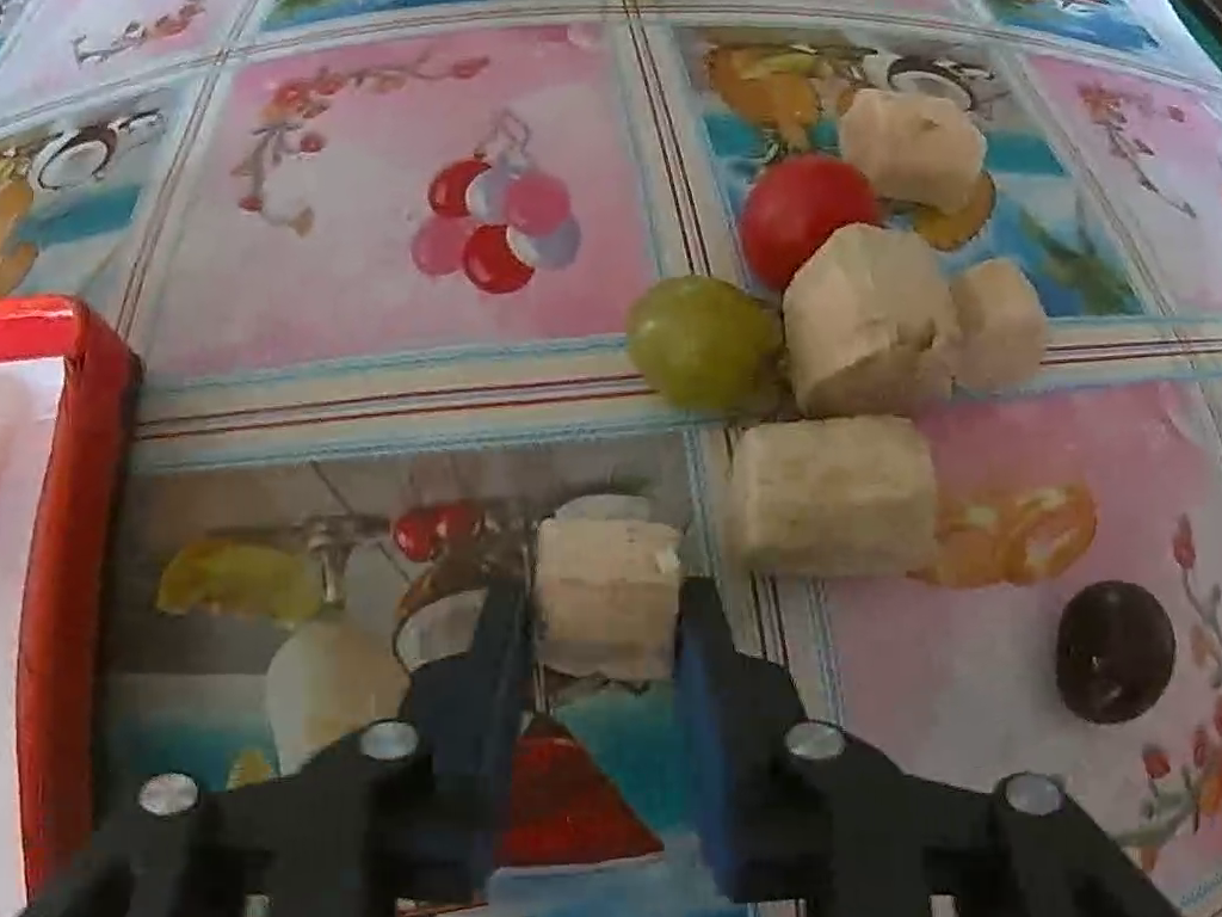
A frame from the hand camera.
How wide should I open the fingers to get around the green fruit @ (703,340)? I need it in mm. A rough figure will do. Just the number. 28
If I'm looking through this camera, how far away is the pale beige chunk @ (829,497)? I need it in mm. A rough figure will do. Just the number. 113
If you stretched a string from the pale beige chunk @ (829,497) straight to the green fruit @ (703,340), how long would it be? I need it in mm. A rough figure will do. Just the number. 37
